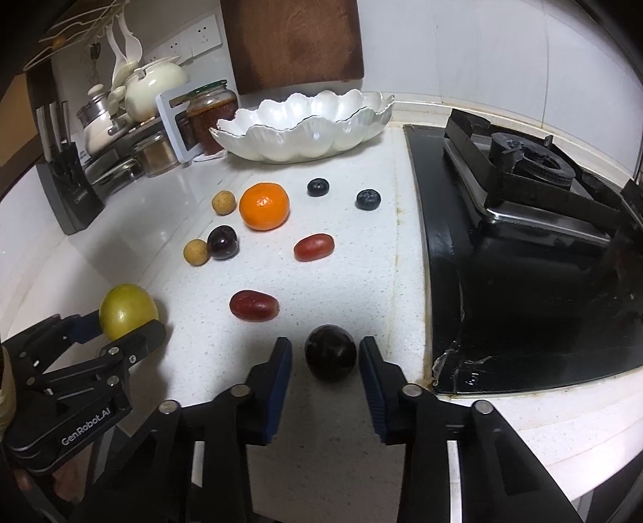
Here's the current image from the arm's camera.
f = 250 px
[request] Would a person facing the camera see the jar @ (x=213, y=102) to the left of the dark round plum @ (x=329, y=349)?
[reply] No.
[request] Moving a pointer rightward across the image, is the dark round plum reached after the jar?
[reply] Yes.
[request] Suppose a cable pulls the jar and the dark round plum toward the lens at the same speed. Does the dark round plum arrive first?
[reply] Yes.
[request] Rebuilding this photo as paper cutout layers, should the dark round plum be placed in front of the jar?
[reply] Yes.
